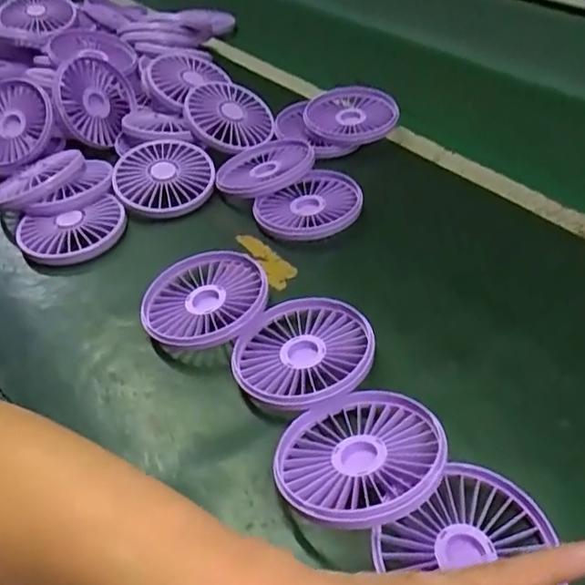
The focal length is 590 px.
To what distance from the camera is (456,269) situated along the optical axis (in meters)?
0.509

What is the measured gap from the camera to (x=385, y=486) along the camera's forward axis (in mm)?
298

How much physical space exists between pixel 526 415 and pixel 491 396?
0.022m

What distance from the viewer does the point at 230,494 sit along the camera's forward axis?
1.048ft

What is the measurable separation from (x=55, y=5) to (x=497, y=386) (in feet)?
2.055

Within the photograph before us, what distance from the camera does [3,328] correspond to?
42.3cm

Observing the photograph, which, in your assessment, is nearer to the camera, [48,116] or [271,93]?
[48,116]

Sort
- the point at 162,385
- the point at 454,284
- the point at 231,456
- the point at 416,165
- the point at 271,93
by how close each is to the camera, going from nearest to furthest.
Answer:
the point at 231,456 < the point at 162,385 < the point at 454,284 < the point at 416,165 < the point at 271,93

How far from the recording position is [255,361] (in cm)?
38.0

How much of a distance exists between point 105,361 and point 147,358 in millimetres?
28

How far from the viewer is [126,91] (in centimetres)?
59.8

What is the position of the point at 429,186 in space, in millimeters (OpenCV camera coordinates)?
(126, -98, 545)

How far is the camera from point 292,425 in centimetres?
33.7

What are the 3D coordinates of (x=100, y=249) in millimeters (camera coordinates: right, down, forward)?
(-155, -35, 478)

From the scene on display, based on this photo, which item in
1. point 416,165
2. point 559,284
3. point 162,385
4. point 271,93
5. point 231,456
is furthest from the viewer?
point 271,93

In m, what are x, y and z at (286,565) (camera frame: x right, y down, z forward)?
(-0.002, 0.099, 0.215)

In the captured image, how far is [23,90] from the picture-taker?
56.6cm

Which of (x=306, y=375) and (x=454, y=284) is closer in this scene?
(x=306, y=375)

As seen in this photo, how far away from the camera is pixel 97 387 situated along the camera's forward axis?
14.86 inches

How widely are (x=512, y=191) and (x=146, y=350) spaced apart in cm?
33.2

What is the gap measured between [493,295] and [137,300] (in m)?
0.285

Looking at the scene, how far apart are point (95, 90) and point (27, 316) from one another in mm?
262

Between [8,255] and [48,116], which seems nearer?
[8,255]
